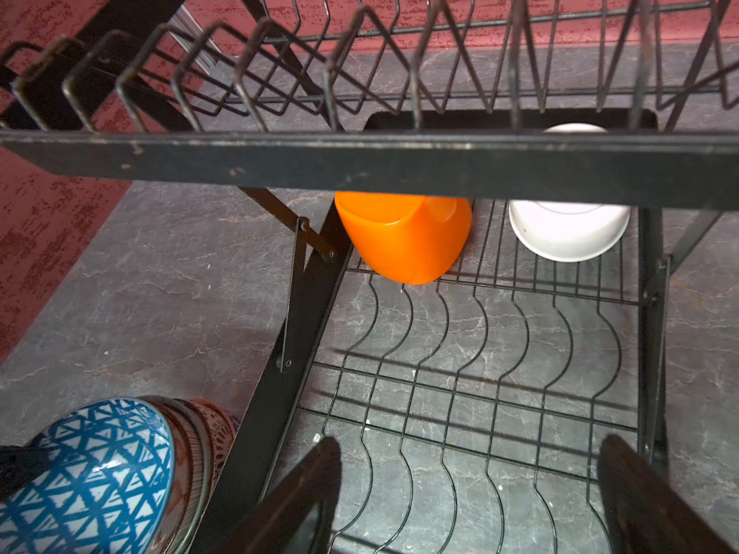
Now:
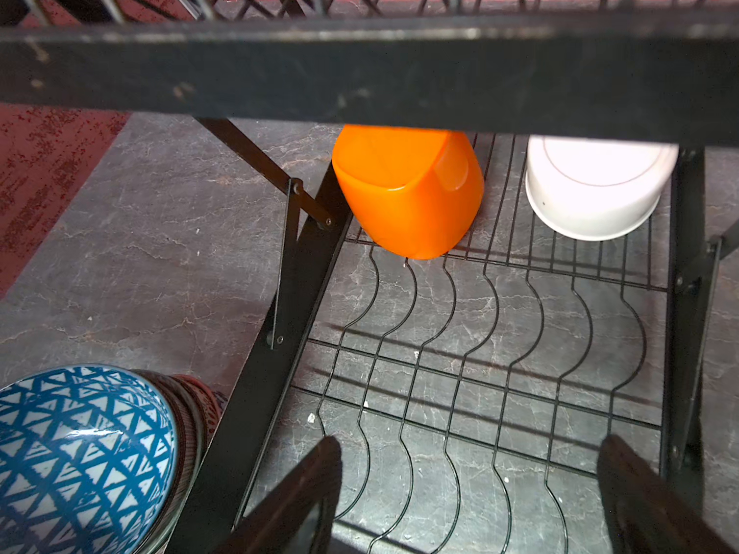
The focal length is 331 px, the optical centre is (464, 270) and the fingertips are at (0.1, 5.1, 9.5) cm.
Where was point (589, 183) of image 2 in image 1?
[563, 212]
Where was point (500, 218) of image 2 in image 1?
[487, 244]
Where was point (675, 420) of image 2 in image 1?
[648, 421]
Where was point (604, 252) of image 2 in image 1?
[582, 272]
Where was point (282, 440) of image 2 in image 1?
[289, 460]
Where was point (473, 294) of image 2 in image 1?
[464, 315]
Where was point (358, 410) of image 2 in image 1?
[361, 427]
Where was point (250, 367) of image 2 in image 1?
[261, 389]
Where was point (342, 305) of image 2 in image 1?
[345, 330]
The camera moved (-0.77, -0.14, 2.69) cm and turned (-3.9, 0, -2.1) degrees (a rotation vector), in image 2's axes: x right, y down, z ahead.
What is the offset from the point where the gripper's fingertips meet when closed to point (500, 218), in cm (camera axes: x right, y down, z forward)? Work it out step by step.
In image 1: (487, 244)
Lens distortion: small, but non-square pixels can throw off triangulation
Depth by eye ≈ 29.1 cm
Right of the camera ≈ 3.1 cm
Down from the camera ≈ -4.2 cm
Offset = (right, down, depth) - fingertips = (3.1, -4.2, 29.1) - (0.1, 5.1, 9.5) = (3.0, -9.3, 19.6) cm
Between the fingers? no
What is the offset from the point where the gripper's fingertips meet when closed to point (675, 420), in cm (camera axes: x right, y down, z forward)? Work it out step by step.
In image 1: (648, 421)
Lens distortion: small
Corrected for the turn = (648, 421) rotated by (3.9, 0, 2.1) degrees = (638, 401)
Shift in x = 638 - 675 = -37 px
Pixels from centre = 638 - 464 = 174 px
Depth = (focal length · move right - pixels from centre · move ahead) / shift = (331 · (-0.77) - 174 · 2.69) / (-37) = (-254.87 - 468.06) / (-37) = -722.93 / (-37) = 19.5 cm
Right of the camera ≈ 12.5 cm
Down from the camera ≈ 8.3 cm
Offset = (right, down, depth) - fingertips = (12.5, 8.3, 19.5) - (0.1, 5.1, 9.5) = (12.4, 3.2, 10.0) cm
Between the fingers? no
